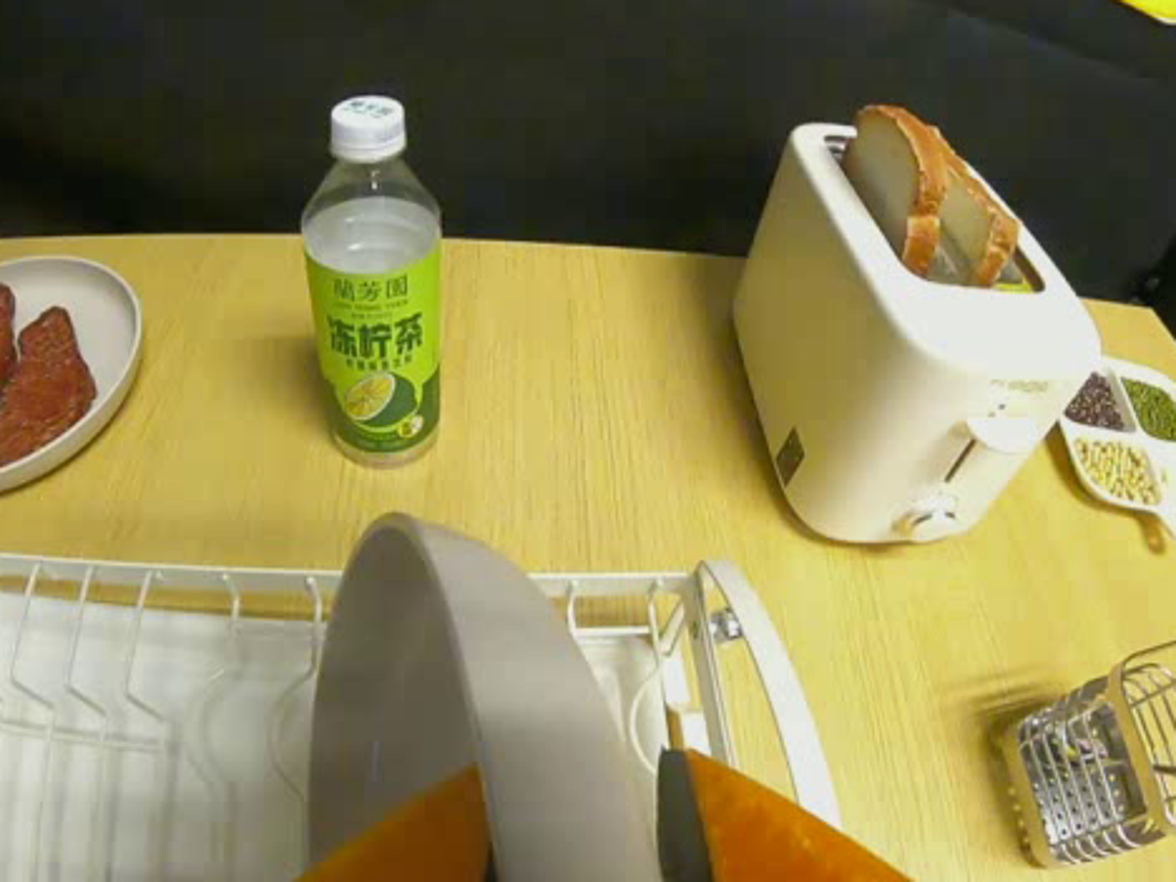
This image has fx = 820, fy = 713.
Input: How far away from the viewer does the green-labelled bottle sit?
Output: It's about 33.3 cm away.
Input: How far should the jaws open to grab the green-labelled bottle?
Output: The green-labelled bottle: about 5.8 cm.
Input: how far away is the white toaster from the camera in this shot
Output: Approximately 33.6 cm.
